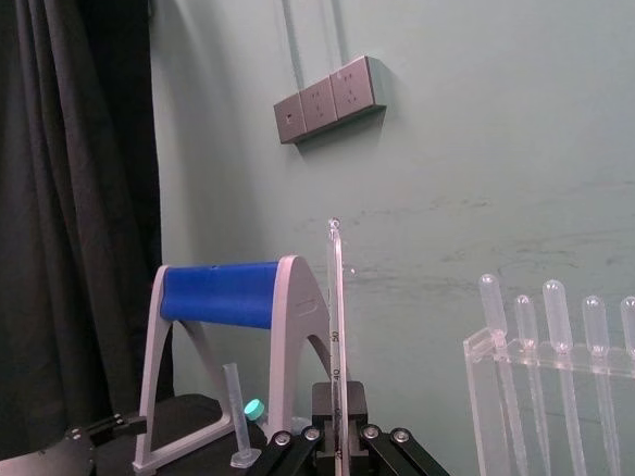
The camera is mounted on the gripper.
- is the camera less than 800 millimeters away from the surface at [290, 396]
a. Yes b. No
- a.
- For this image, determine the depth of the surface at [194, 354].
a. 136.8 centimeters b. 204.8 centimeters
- a.
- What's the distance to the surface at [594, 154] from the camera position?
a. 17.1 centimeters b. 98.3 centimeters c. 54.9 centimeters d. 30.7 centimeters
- c.
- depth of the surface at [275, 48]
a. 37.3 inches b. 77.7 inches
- a.
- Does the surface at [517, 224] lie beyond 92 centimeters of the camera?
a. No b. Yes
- a.
